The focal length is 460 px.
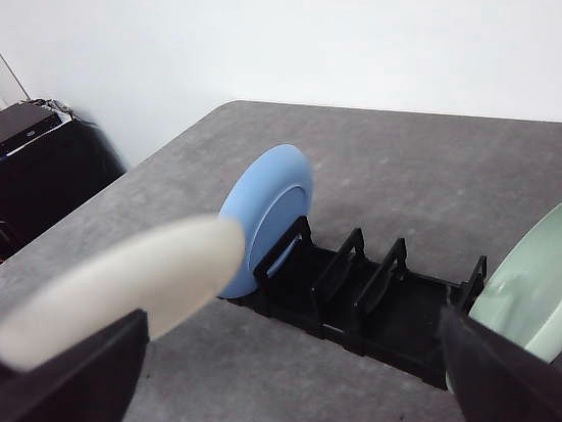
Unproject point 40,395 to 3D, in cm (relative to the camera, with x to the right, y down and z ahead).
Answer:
(-4.1, 3.2, 8.1)

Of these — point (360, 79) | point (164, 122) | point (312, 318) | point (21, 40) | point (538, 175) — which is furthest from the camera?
point (21, 40)

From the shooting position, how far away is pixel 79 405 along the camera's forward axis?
0.299ft

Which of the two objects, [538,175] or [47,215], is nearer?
[538,175]

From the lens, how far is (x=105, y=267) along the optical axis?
345mm

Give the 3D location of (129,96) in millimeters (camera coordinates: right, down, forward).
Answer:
(-475, -358, 1465)

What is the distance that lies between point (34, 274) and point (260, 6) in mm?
647

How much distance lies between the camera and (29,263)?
32.79 inches

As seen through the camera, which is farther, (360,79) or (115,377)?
(360,79)

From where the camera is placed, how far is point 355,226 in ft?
2.136

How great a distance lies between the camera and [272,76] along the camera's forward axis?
102.1cm

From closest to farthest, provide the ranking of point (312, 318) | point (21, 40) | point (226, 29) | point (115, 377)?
point (115, 377), point (312, 318), point (226, 29), point (21, 40)

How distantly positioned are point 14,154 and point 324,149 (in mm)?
1219

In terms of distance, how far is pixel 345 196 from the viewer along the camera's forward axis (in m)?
0.712

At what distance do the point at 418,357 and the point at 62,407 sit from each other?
0.421 meters

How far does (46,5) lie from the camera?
1.420 m

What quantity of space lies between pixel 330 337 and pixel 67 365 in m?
0.439

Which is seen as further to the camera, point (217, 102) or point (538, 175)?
point (217, 102)

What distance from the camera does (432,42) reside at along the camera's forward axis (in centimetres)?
74.7

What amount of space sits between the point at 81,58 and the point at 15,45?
1.420ft

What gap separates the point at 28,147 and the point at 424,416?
5.210 ft

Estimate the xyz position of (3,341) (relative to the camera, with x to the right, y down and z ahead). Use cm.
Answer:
(-17.5, 8.3, 29.8)

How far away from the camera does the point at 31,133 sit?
159.9cm
